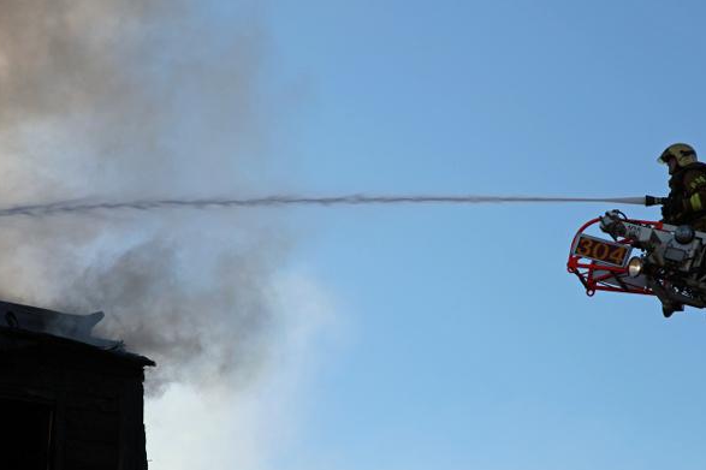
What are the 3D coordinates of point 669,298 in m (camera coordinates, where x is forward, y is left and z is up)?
(18.78, -4.11, -0.83)

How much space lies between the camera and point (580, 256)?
1912cm

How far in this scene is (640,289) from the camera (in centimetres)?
1910

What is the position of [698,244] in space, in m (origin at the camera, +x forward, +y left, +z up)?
(18.50, -4.41, -0.12)

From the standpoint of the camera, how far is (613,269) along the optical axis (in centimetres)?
1895

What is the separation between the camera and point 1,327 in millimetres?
20140

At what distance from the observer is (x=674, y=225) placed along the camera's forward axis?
62.6 ft

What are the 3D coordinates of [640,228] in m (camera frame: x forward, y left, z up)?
(18.81, -3.74, 0.08)

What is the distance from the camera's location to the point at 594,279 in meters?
19.2

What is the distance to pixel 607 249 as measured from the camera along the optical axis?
19.0 m

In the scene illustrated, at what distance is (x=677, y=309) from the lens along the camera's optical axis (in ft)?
62.1

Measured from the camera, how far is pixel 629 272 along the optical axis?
18.8m
